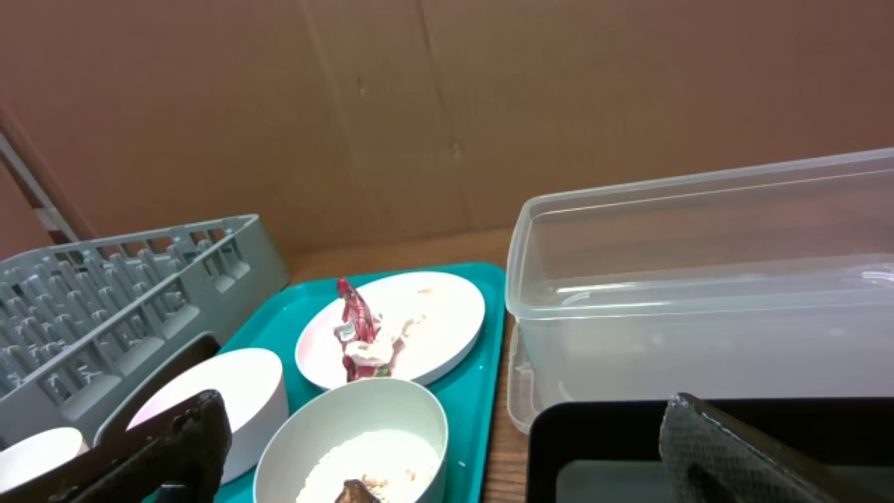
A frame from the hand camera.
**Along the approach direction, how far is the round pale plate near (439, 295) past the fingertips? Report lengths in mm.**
348 millimeters.

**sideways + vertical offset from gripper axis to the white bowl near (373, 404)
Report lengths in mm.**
53 millimeters to the left, 173 millimeters down.

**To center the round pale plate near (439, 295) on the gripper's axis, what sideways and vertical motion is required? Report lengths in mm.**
7 millimeters to the left, 174 millimeters down.

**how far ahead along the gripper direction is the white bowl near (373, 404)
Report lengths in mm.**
186 millimeters.

